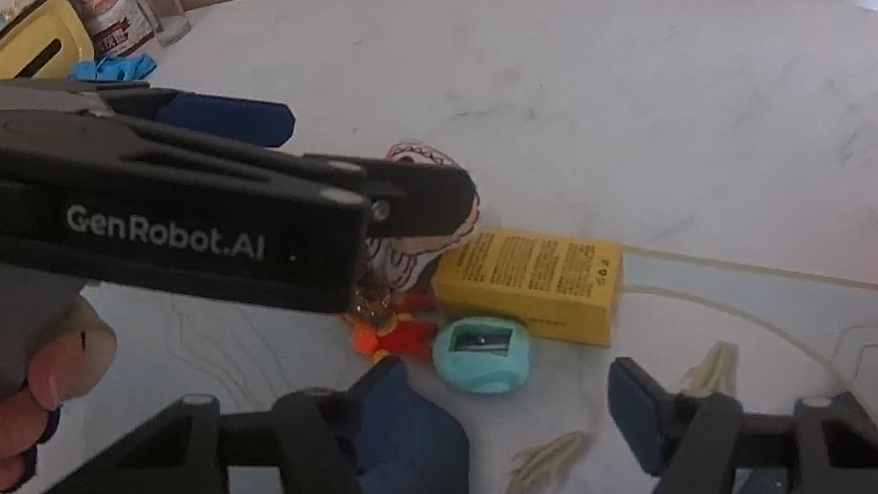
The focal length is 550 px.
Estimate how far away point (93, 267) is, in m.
0.071
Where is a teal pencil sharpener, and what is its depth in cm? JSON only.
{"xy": [479, 354], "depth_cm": 20.3}
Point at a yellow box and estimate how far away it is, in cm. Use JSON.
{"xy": [557, 284], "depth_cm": 20.6}
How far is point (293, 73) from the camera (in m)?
0.423
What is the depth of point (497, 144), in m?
0.314
